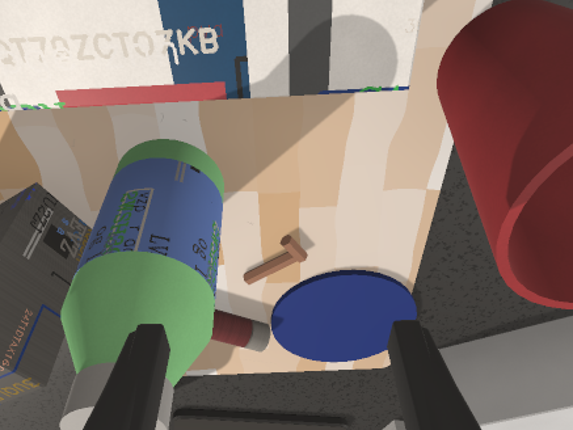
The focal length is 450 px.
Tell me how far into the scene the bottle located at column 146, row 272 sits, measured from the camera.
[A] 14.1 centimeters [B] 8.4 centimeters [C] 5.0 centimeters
[A]

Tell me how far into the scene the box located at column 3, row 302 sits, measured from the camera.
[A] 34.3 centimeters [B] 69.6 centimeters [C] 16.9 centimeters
[C]

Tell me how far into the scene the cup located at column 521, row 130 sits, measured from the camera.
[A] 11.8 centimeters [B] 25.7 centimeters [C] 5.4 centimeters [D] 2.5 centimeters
[A]

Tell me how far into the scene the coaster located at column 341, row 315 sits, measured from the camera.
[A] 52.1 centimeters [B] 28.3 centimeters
[B]

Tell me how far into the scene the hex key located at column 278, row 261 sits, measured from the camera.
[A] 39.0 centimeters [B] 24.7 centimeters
[B]

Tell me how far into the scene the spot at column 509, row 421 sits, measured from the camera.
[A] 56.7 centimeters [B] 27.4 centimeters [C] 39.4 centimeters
[B]

